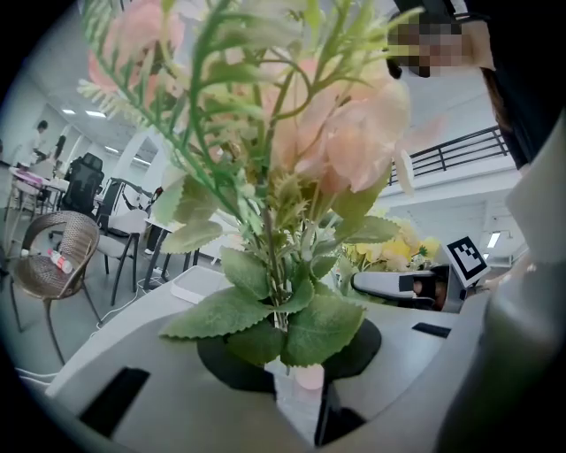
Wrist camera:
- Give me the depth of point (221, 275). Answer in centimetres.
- 45.6 centimetres
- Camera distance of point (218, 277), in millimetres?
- 432 millimetres
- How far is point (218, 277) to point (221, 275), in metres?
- 0.024 metres
